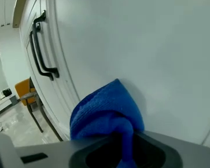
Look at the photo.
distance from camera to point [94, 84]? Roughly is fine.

Approximately 11 centimetres.

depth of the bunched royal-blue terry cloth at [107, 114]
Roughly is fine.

Approximately 9 centimetres.

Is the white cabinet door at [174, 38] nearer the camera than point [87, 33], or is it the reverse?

The white cabinet door at [174, 38].

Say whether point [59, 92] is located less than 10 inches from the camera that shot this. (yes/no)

Yes.

